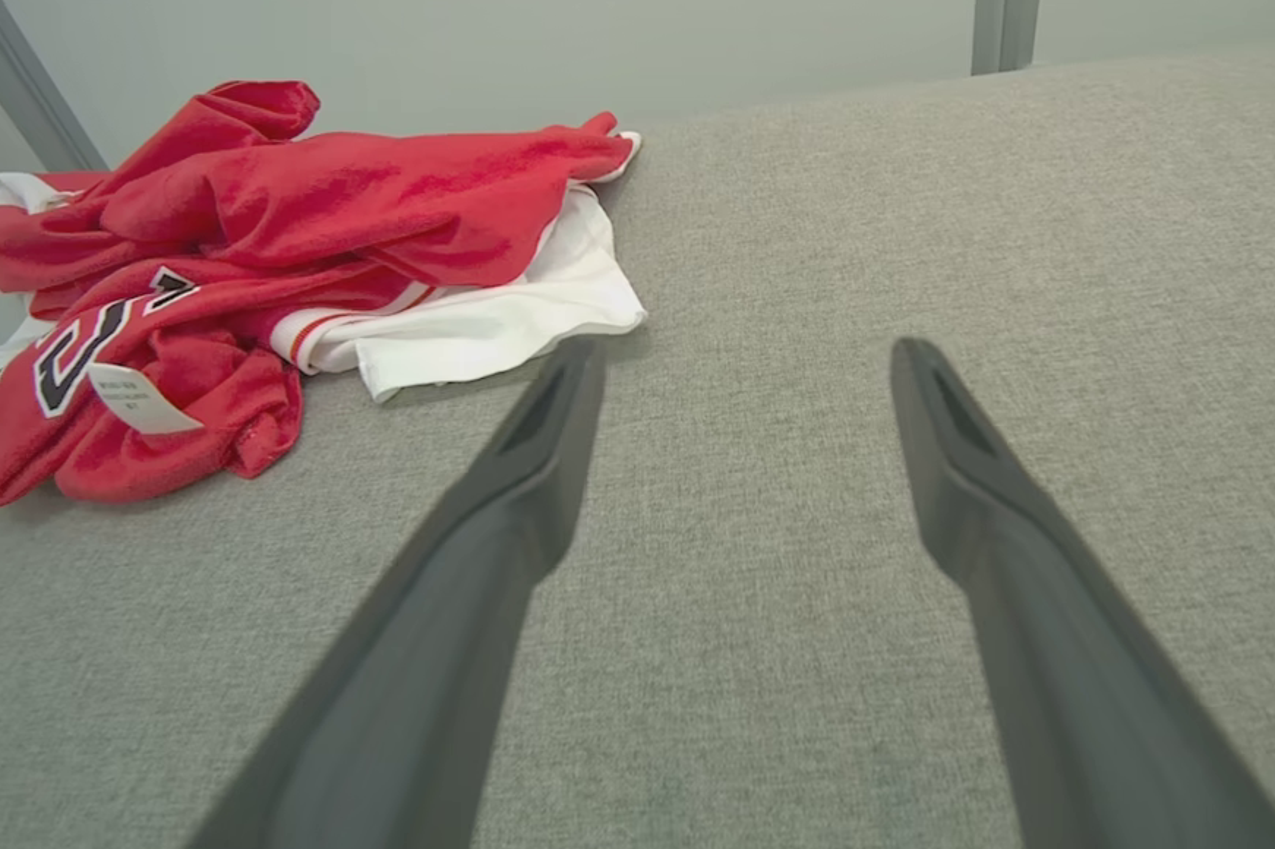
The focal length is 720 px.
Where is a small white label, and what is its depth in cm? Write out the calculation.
Pixel: (150, 414)
Opposite edges: (93, 363), (173, 433)
Size in the image = sqrt((173 - 93)^2 + (433 - 363)^2) = 106 px
Real size: about 3.1 cm
Distance from the camera = focal length * real size / size in the image = 720 * 3.1 / 106 = 21.1 cm
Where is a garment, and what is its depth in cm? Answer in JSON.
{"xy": [248, 229], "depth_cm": 26.2}
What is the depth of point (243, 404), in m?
0.239
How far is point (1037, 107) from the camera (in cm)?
35.9
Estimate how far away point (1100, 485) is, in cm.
19.2
